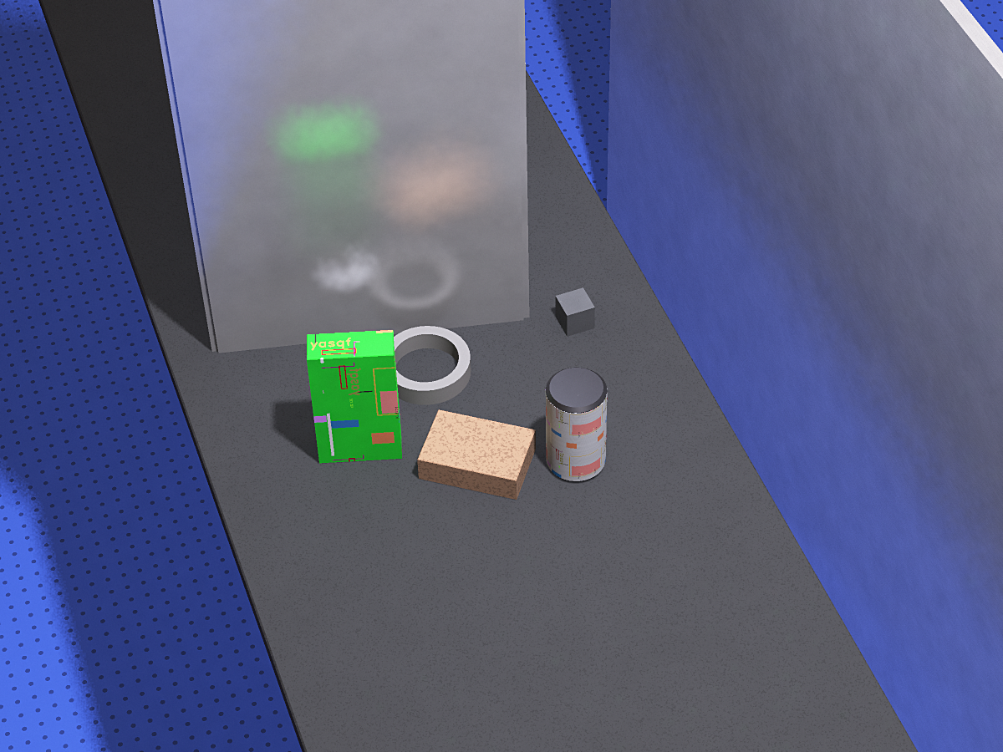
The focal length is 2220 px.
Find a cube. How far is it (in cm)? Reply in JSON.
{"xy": [575, 312], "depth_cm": 257.9}
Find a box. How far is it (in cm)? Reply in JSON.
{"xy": [476, 454], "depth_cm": 243.6}
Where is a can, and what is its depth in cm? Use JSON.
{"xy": [576, 424], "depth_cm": 237.5}
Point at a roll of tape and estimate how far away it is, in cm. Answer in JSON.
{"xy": [440, 386], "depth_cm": 251.9}
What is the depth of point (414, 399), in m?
2.529
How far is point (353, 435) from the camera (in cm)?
244.5
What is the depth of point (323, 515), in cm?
242.6
